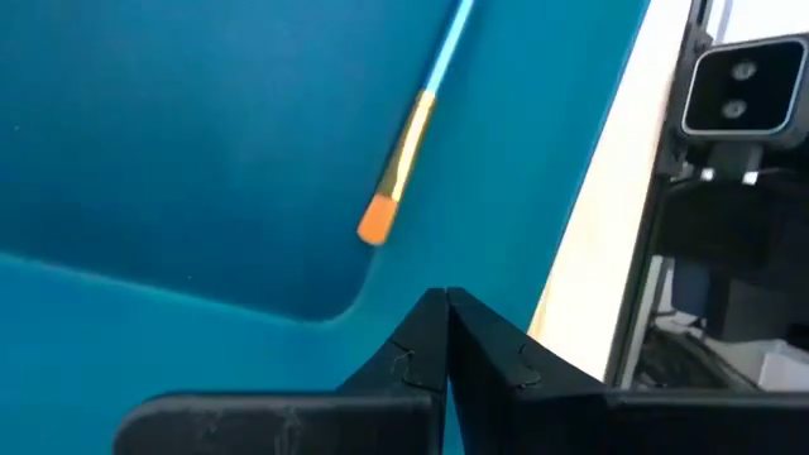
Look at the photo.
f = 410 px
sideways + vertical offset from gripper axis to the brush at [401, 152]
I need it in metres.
Left: 0.013 m, up: 0.033 m.

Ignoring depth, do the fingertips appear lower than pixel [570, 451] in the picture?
No.

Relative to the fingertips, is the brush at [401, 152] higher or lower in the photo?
Higher.

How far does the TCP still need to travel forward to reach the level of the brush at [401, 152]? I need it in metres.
0.046 m.

